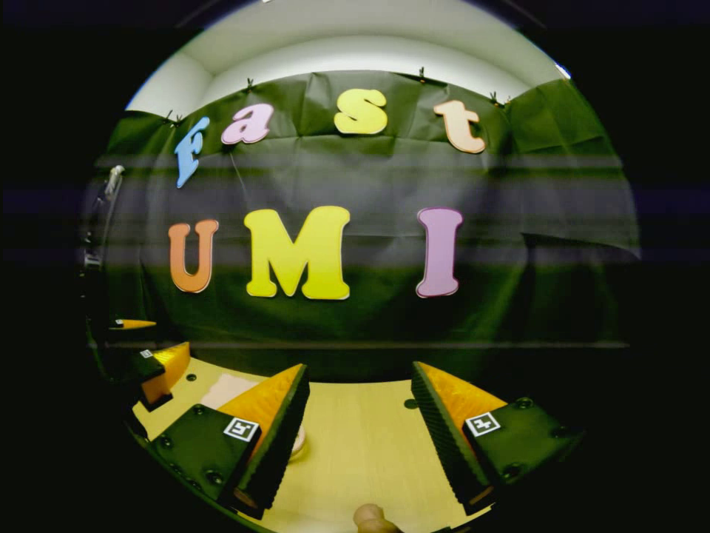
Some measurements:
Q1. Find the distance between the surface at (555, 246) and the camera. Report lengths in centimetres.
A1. 71.7 centimetres

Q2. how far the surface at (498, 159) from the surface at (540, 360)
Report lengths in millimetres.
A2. 966 millimetres

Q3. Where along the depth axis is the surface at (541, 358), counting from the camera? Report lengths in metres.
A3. 0.757 metres

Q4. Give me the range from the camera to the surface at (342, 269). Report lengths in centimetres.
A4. 74.5 centimetres

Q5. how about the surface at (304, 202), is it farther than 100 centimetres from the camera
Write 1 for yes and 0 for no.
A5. 0

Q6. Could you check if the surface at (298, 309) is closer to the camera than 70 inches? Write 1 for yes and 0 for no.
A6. 1

